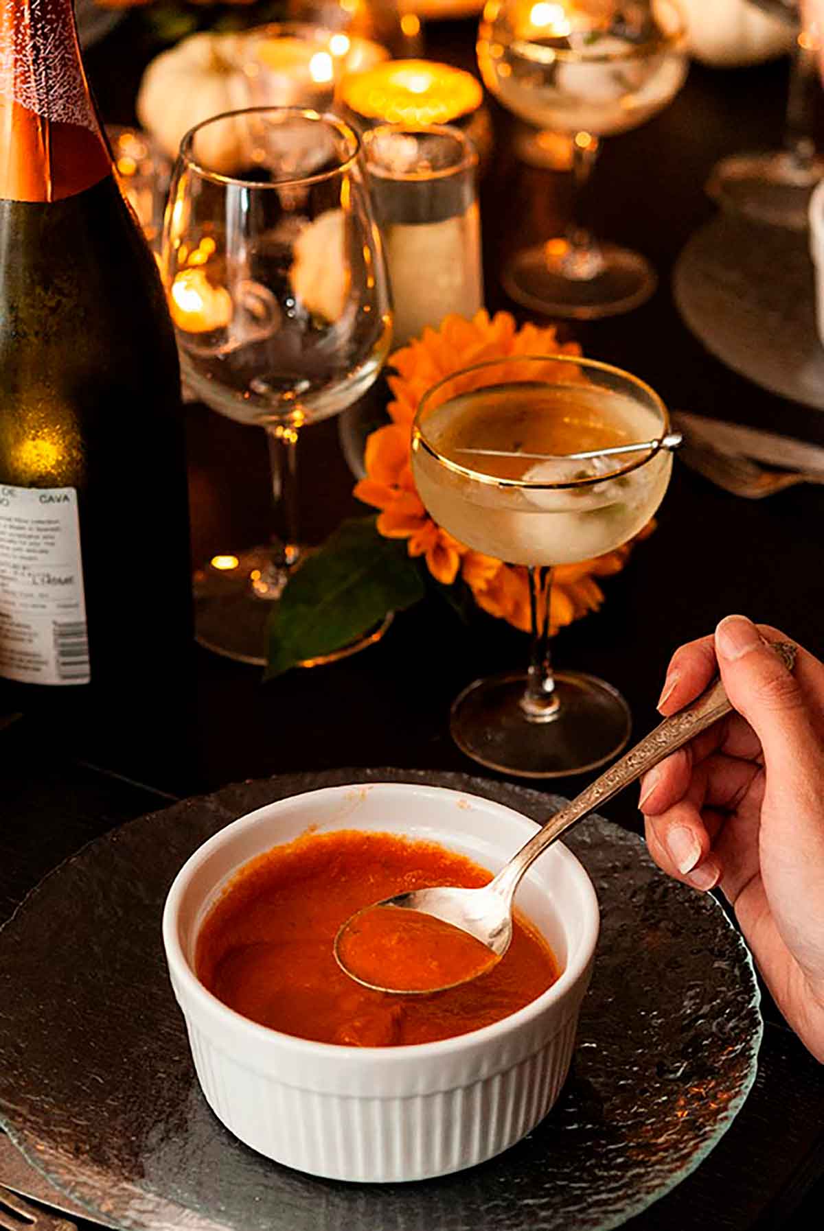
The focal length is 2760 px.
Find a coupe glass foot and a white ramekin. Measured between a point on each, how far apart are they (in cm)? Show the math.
Coupe glass foot: at (543, 740), depth ≈ 98.4 cm
White ramekin: at (384, 1082), depth ≈ 76.7 cm
Offset in the image plane ≈ 10.1 cm
Depth offset = 98.4 - 76.7 = 21.7 cm
Distance = sqrt(offset in the image plane^2 + depth offset^2) = sqrt(10.1^2 + 21.7^2) = 23.9 cm
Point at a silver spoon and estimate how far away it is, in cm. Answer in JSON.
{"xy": [501, 889], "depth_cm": 82.8}
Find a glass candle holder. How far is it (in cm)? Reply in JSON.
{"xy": [428, 221], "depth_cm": 107.1}
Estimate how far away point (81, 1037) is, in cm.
82.8
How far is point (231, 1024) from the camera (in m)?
0.774
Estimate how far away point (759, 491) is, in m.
1.114
